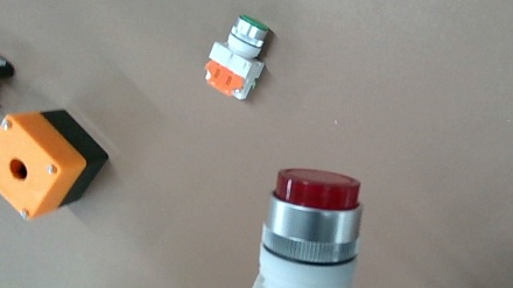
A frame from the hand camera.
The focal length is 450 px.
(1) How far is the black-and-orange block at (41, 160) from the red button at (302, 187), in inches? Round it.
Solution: approximately 15 inches
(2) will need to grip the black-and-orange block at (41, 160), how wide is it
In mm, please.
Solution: approximately 101 millimetres
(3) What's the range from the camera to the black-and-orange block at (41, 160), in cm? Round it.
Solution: approximately 41 centimetres
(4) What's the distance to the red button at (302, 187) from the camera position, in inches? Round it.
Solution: approximately 5 inches
